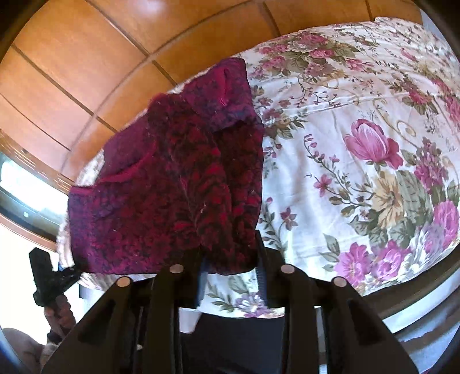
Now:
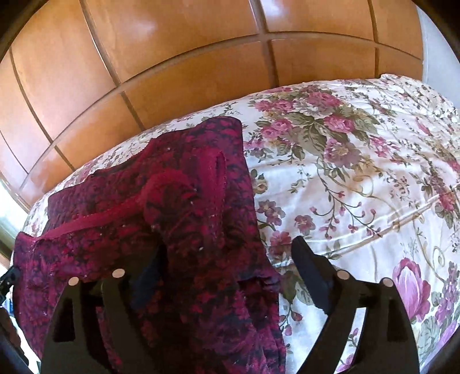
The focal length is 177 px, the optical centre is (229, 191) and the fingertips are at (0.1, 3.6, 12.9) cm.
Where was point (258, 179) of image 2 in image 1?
[258, 90]
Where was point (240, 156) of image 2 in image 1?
[242, 75]
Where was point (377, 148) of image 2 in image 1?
[351, 65]
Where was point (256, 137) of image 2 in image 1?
[258, 69]
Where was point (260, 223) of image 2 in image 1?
[257, 106]
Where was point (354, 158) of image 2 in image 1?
[327, 71]
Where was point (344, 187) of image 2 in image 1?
[314, 85]
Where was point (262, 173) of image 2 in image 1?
[261, 86]
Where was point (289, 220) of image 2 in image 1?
[275, 103]
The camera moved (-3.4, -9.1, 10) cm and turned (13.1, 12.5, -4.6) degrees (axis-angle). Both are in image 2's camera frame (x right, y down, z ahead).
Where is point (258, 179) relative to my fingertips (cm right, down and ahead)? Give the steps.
In image 1: (258, 90)
Lens distortion: too large to triangulate
Depth: about 19.3 cm
Right of the camera = (x - centre x) * depth / focal length = (258 - 229) * 19.3 / 177 = 3.2 cm
Down from the camera = (y - centre y) * depth / focal length = (179 - 191) * 19.3 / 177 = -1.3 cm
Offset = (right, down, depth) - fingertips = (3.2, -1.3, 19.3) - (0.1, 3.6, 12.9) = (3.1, -4.9, 6.4) cm
If I closed now, would that point be between the fingertips? no
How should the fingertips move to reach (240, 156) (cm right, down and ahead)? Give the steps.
In image 1: (242, 75)
Lens distortion: too large to triangulate
Depth: about 17.0 cm
Right of the camera = (x - centre x) * depth / focal length = (240 - 229) * 17.0 / 177 = 1.1 cm
Down from the camera = (y - centre y) * depth / focal length = (156 - 191) * 17.0 / 177 = -3.4 cm
Offset = (right, down, depth) - fingertips = (1.1, -3.4, 17.0) - (0.1, 3.6, 12.9) = (1.0, -7.0, 4.1) cm
If I closed now, would that point be between the fingertips? no
